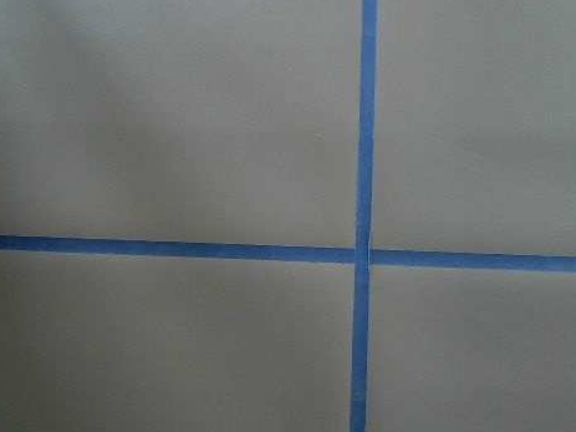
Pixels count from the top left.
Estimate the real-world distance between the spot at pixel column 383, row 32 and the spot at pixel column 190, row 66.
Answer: around 13.0cm
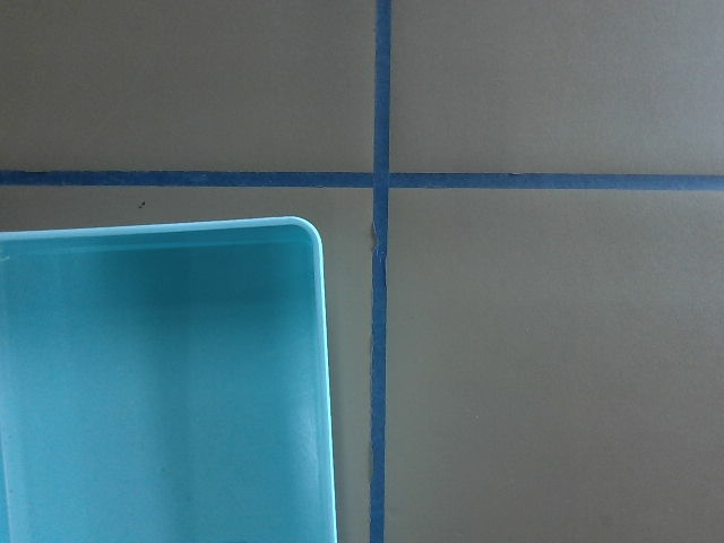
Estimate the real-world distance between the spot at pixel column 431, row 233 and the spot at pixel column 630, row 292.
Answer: around 14.4cm
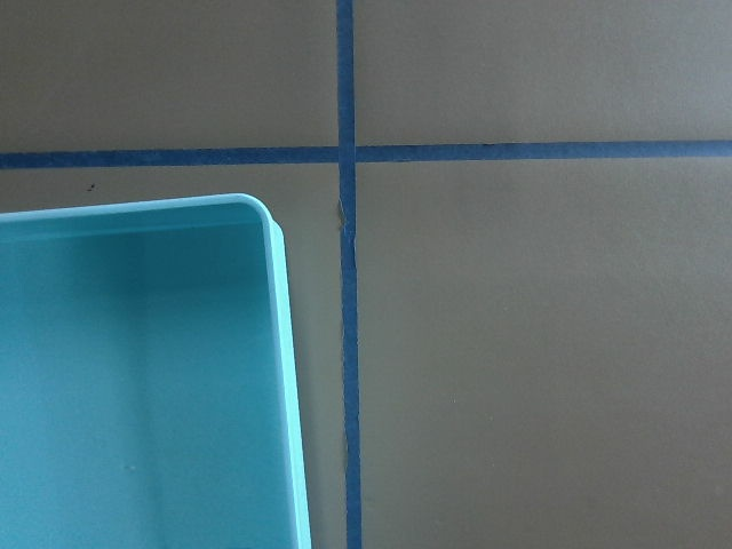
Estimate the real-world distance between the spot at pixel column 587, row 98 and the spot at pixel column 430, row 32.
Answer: around 10.8cm
